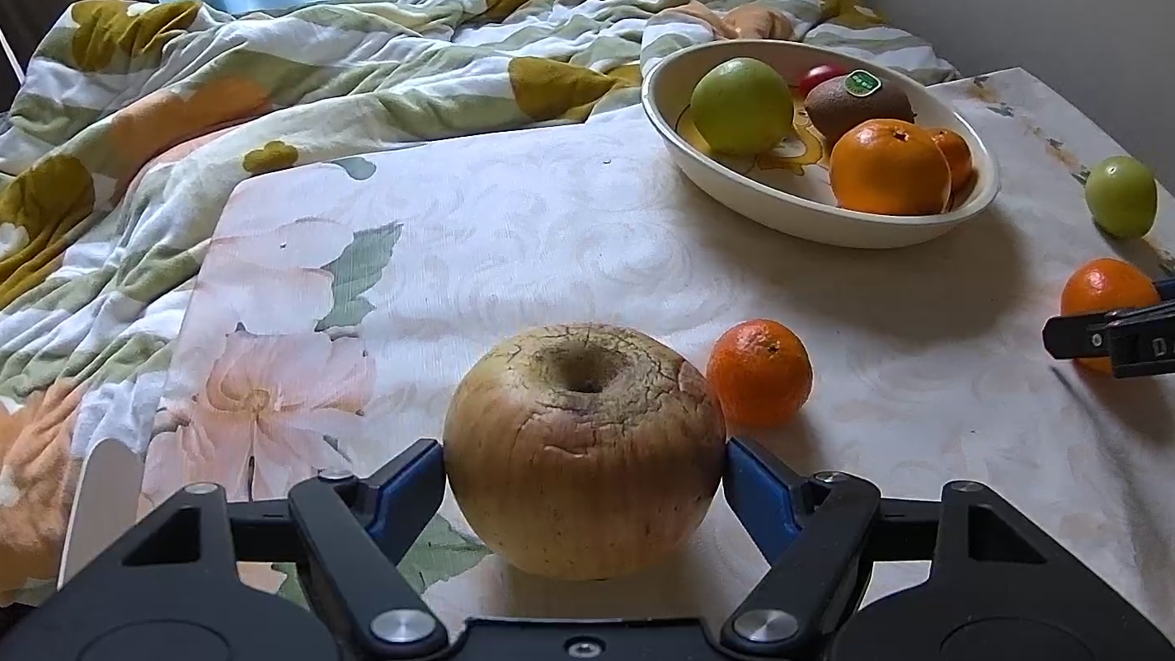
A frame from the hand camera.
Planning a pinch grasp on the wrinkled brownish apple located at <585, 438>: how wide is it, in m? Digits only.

0.062

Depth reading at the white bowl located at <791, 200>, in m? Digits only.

0.233

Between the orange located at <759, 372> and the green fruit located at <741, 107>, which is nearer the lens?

orange

